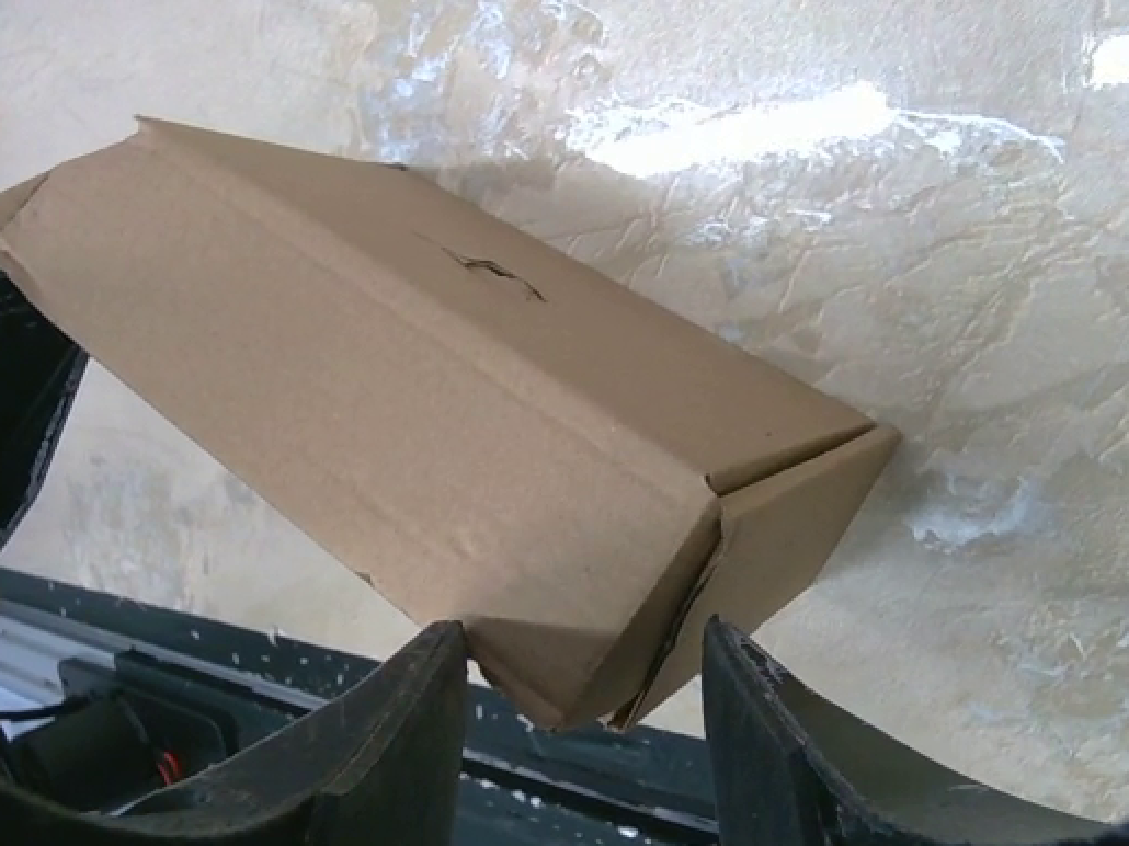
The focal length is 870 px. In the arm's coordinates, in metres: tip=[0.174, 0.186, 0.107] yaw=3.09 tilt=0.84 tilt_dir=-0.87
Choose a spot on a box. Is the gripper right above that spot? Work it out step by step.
Box: at (549, 465)
Spot straight below the gripper: (586, 638)
Offset right in the image ≈ -0.009 m
Offset up in the image ≈ 0.029 m
Image right, in the arm's axes = (cos(yaw), sin(yaw)) = (cos(3.09), sin(3.09)) = (-0.999, 0.052)
Image up, in the arm's axes = (-sin(yaw), cos(yaw)) = (-0.052, -0.999)
Move = offset right × image right + offset up × image up = -0.009 × (-0.999, 0.052) + 0.029 × (-0.052, -0.999) = (0.007, -0.029) m
Goal = tip + move = (0.174, 0.186) + (0.007, -0.029) = (0.181, 0.157) m
Length of the move = √(0.007² + (-0.029)²) = 0.030 m
Lined up (within 0.02 m)? 0.030 ≥ 0.02, so no
